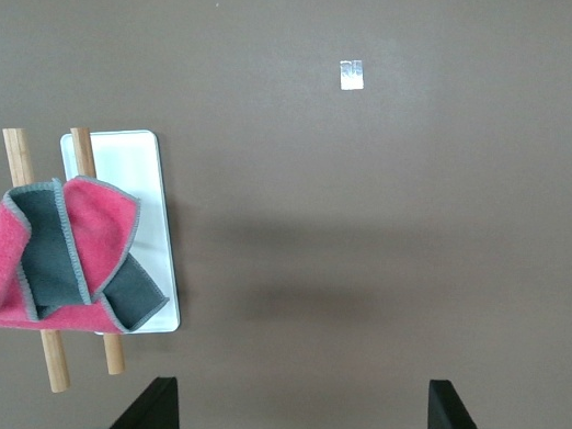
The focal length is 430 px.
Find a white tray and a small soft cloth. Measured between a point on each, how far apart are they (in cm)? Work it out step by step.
White tray: at (127, 161), depth ~ 48.3 cm
Small soft cloth: at (57, 266), depth ~ 35.3 cm
Difference across the image ~ 10.7 cm
Depth difference = 48.3 - 35.3 = 13.0 cm
Straight-line distance = sqrt(difference across the image**2 + depth difference**2) = sqrt(10.7**2 + 13.0**2) = 16.8 cm
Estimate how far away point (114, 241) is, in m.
0.39
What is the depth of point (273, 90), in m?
0.47
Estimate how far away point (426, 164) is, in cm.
49.0
